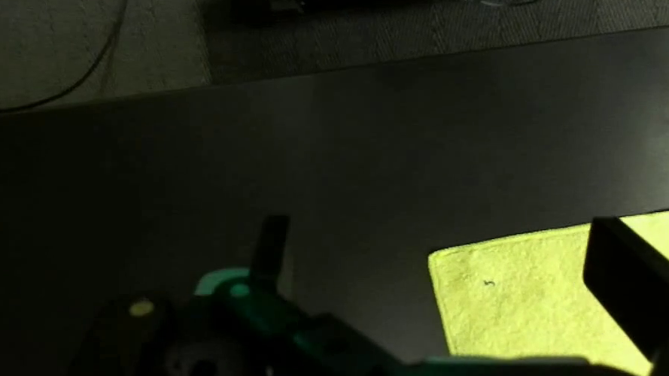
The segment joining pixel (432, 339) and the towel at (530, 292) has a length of 0.092 metres.
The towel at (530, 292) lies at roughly 0.465 metres from the camera.
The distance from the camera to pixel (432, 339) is 0.483 metres.
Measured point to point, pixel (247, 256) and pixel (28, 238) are 0.202 metres apart.
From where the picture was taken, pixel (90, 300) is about 0.508 metres away.
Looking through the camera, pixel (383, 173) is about 0.461 metres away.
